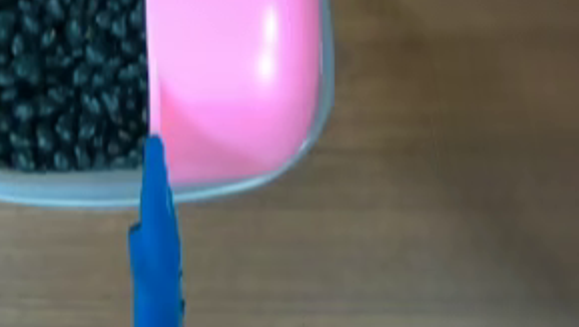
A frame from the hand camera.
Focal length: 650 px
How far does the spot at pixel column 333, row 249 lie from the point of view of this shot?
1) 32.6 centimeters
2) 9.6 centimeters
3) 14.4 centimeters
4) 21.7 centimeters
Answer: 1) 32.6 centimeters
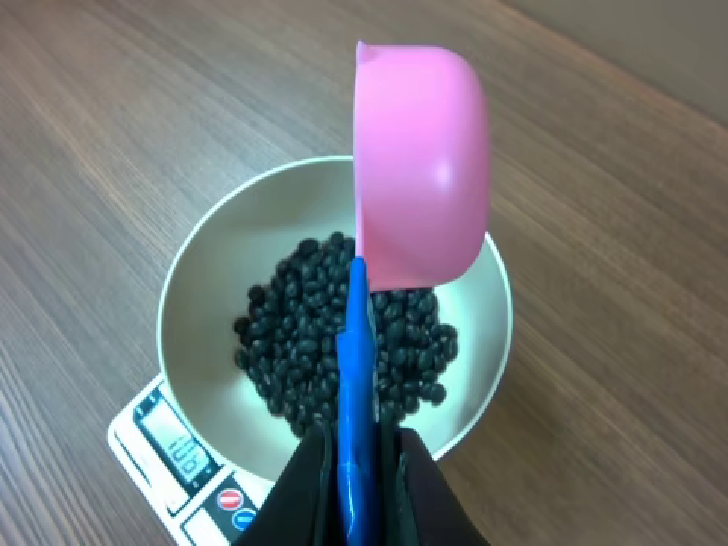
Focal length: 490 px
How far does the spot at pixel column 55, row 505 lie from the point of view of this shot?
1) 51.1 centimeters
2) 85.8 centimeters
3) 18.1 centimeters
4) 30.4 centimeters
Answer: 4) 30.4 centimeters
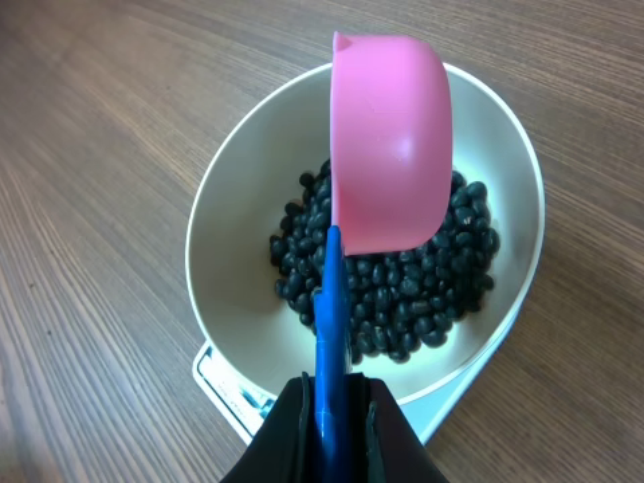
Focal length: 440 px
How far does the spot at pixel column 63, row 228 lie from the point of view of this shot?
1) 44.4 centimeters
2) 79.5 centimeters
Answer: 1) 44.4 centimeters
